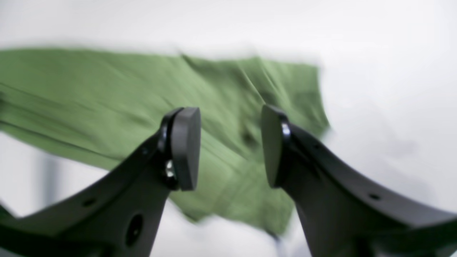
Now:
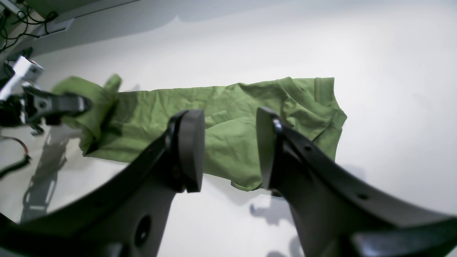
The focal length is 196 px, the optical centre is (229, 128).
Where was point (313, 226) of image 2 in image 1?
on the gripper
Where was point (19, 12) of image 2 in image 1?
out of view
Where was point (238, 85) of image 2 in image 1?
[185, 60]
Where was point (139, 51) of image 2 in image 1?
out of view
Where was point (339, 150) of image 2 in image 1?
hidden
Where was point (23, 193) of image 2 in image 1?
out of view
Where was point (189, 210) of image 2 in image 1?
hidden
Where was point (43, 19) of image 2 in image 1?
out of view
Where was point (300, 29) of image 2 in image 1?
out of view
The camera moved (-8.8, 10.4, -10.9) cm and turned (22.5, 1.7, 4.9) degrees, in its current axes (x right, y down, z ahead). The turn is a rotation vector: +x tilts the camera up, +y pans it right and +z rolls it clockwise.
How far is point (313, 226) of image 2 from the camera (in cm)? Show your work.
In image 1: it moves with the camera, so can't triangulate
Depth ≈ 7.0 cm
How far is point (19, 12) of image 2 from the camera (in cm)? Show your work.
In image 1: out of view, so can't triangulate
Depth ≈ 87.1 cm
